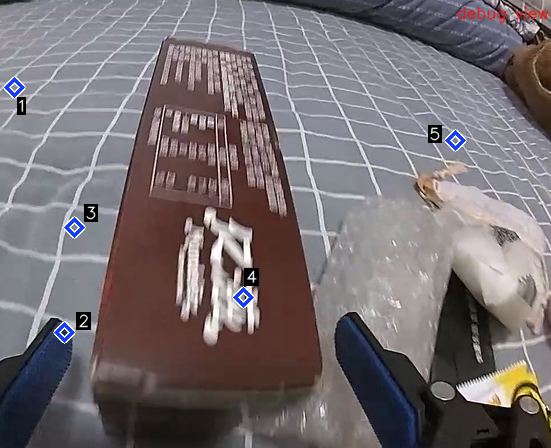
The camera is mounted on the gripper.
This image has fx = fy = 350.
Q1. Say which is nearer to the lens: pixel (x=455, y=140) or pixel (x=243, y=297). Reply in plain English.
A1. Should be pixel (x=243, y=297).

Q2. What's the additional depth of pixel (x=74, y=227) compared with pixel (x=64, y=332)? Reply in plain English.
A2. The gap is 3 inches.

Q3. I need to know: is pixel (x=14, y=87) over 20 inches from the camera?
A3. No

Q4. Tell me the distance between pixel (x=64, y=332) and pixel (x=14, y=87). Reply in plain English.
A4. 12 inches

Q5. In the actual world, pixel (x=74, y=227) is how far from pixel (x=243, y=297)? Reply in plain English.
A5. That's roughly 6 inches.

